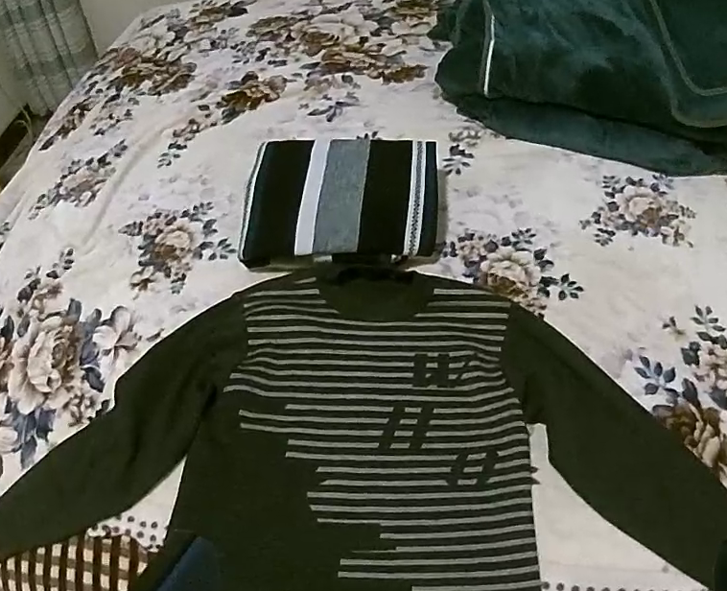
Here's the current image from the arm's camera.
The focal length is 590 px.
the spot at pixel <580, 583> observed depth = 62.3 cm.
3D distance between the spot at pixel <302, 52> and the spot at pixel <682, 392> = 116.5 cm.
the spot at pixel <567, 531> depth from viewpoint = 66.8 cm.
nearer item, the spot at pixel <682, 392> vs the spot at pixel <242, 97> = The spot at pixel <682, 392>.
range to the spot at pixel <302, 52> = 139.4 cm.
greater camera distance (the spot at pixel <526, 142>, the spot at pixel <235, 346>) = The spot at pixel <526, 142>.
